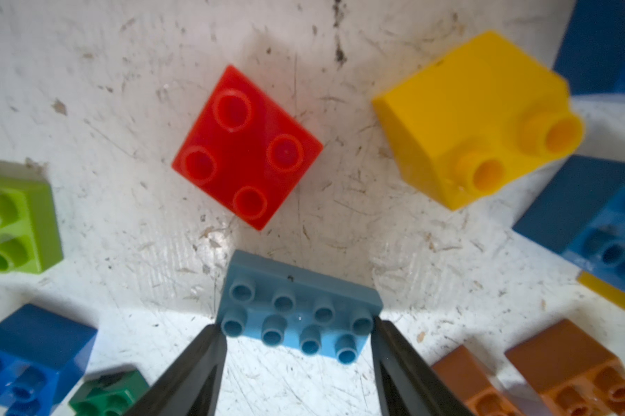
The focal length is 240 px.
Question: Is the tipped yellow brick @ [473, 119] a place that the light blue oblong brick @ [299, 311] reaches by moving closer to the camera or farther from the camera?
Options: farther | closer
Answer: closer

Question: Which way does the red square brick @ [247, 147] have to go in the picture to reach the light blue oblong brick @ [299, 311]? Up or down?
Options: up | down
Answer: down

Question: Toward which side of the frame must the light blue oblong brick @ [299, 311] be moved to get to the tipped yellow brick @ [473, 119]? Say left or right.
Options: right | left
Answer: right

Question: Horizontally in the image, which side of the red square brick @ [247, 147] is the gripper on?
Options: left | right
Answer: right

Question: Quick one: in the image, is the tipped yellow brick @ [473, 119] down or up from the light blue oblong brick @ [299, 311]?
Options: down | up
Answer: up

